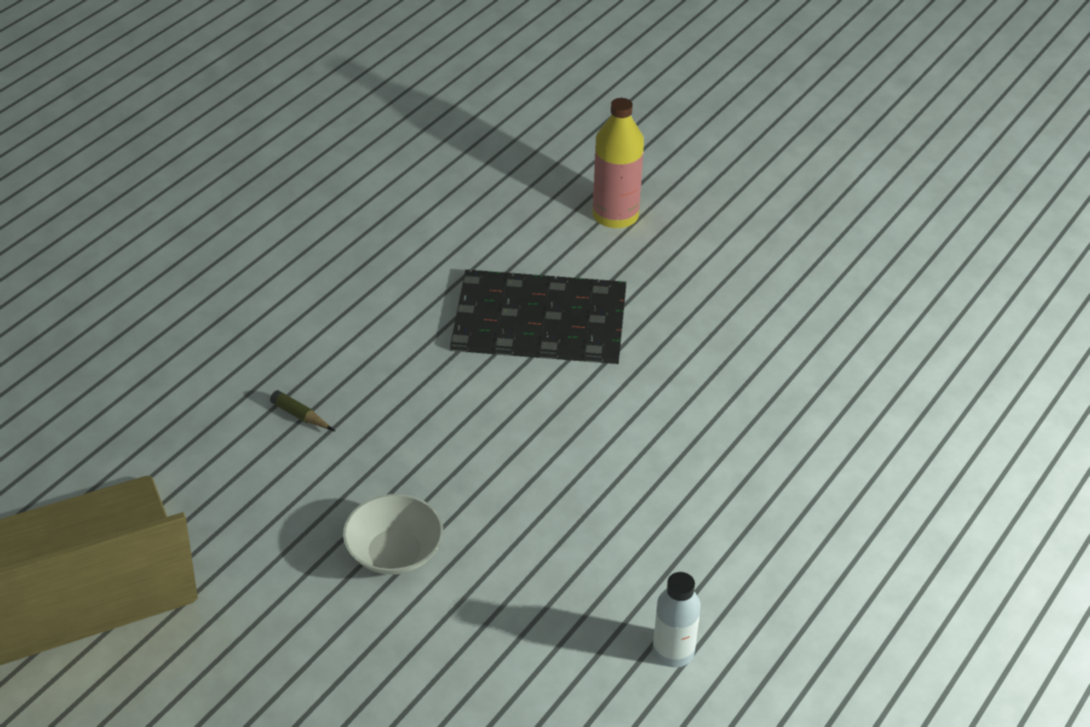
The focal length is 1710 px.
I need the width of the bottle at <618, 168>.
0.2 ft
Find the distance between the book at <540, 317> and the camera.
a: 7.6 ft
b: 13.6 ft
a: 7.6 ft
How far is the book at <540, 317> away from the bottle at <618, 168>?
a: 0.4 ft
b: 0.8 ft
b: 0.8 ft
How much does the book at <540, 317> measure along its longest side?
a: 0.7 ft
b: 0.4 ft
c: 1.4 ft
a: 0.7 ft
